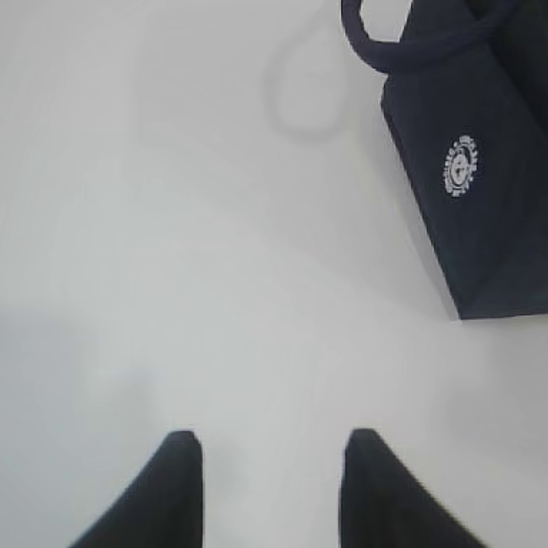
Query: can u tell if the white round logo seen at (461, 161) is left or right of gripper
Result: Right.
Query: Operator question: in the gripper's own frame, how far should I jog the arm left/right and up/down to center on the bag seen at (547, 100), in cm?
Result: Go 12.7 cm right and 4.0 cm up.
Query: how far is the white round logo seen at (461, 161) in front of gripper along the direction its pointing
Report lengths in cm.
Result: About 29.4 cm, forward only.
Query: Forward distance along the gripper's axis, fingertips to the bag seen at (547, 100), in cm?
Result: The bag seen at (547, 100) is 22.9 cm ahead.
